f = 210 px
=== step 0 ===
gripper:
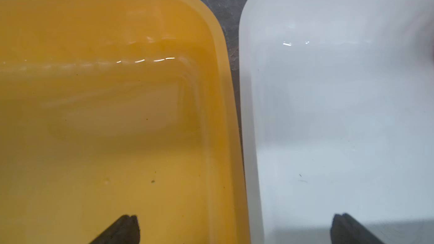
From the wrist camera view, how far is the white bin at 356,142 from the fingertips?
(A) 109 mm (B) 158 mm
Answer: B
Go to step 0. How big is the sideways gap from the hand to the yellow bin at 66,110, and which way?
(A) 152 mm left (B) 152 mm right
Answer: A
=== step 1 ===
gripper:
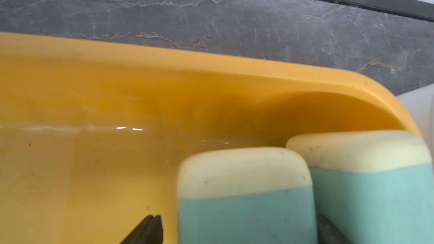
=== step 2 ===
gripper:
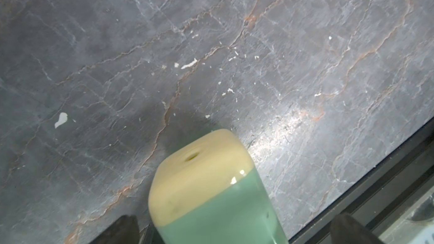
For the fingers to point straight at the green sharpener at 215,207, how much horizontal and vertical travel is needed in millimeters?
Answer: 8 mm left, 6 mm up
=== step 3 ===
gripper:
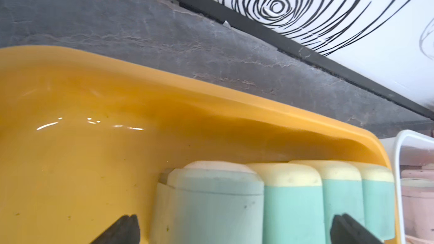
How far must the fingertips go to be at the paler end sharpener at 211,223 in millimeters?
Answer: 14 mm
